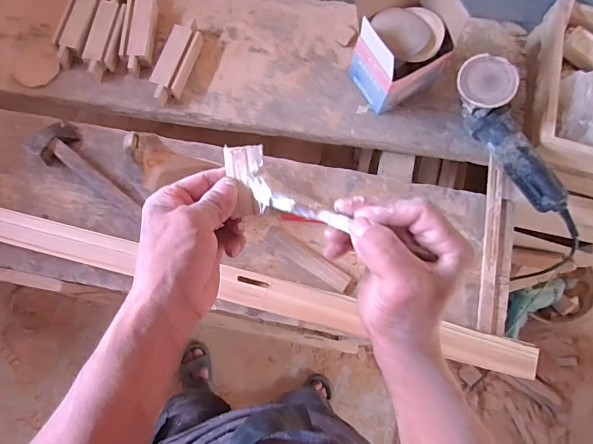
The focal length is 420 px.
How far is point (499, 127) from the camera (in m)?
0.680
